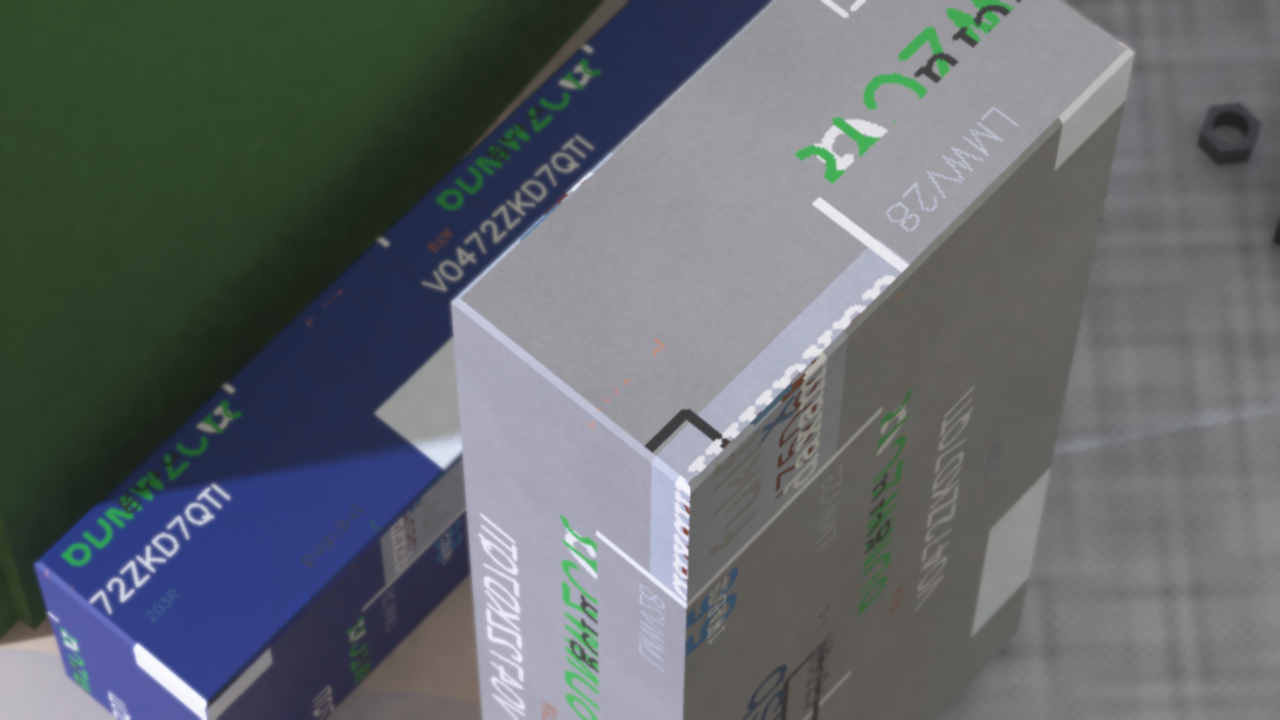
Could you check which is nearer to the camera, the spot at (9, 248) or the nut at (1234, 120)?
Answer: The spot at (9, 248).
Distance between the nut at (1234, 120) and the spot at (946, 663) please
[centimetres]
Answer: roughly 13.1 centimetres
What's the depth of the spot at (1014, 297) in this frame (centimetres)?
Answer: Looks like 54.8 centimetres.
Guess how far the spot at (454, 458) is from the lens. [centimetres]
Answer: It's 64.2 centimetres away.
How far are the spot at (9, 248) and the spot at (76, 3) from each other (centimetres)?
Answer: My estimate is 4.4 centimetres.
